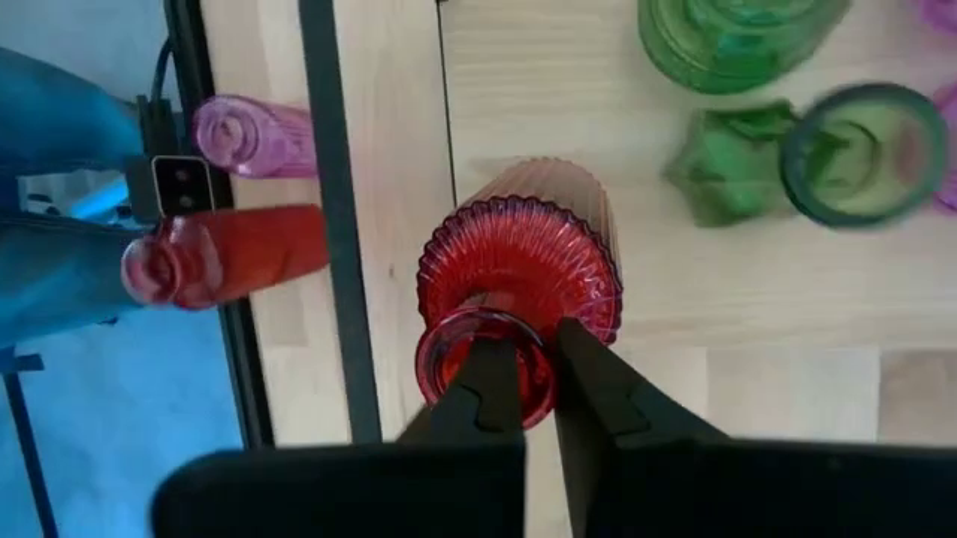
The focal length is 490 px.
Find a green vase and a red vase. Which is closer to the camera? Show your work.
Green vase: pixel (722, 44), depth ≈ 16.8 cm
Red vase: pixel (519, 259), depth ≈ 12.2 cm
Compare the depths: 12.2 < 16.8
Answer: red vase
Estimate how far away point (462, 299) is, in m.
0.124
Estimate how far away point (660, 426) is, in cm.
6.3
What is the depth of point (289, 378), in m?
0.387
